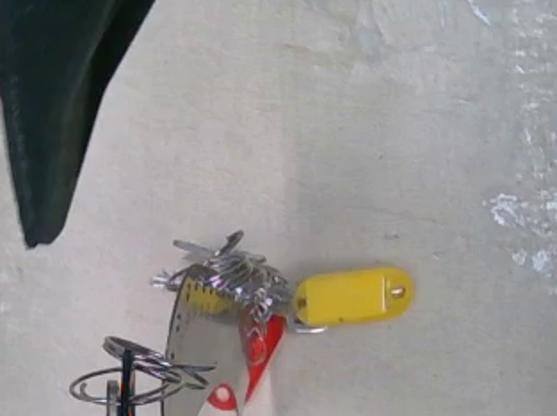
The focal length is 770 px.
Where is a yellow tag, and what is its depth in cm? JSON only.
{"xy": [353, 296], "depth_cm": 31.1}
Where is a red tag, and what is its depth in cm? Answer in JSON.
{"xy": [260, 354], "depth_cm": 32.0}
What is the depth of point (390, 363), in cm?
31.5
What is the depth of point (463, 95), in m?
0.309
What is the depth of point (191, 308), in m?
0.314
